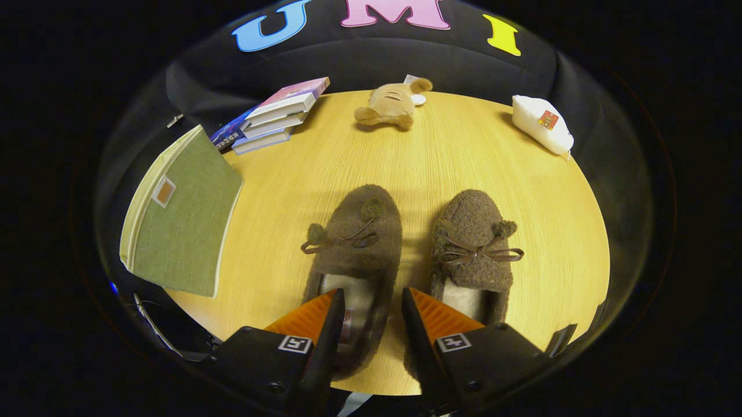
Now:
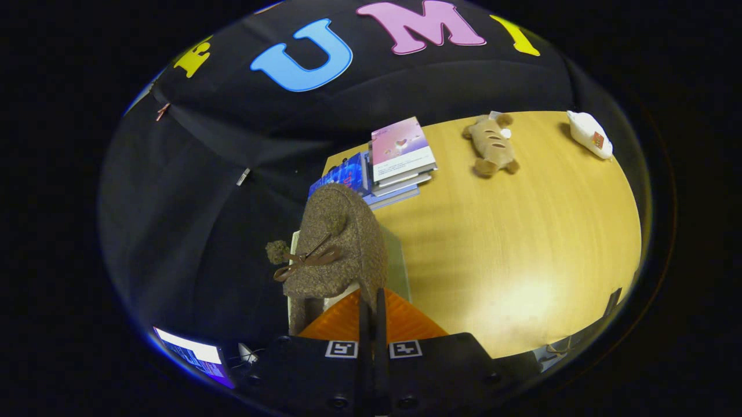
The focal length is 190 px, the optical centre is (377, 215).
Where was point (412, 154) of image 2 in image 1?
[292, 98]
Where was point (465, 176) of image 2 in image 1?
[343, 128]
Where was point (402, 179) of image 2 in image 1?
[271, 120]
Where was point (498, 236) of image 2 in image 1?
[345, 189]
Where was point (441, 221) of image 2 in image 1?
[289, 168]
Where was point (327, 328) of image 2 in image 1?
on the gripper
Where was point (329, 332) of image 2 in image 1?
on the gripper
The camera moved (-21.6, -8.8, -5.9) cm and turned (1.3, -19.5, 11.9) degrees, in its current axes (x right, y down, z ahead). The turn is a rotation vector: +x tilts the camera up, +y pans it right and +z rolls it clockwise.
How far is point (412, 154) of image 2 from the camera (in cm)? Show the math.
Same point in image 1: (292, 98)
Lens distortion: too large to triangulate
Depth ≈ 43.8 cm
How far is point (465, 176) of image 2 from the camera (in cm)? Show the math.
Same point in image 1: (343, 128)
Lens distortion: too large to triangulate
Depth ≈ 45.0 cm
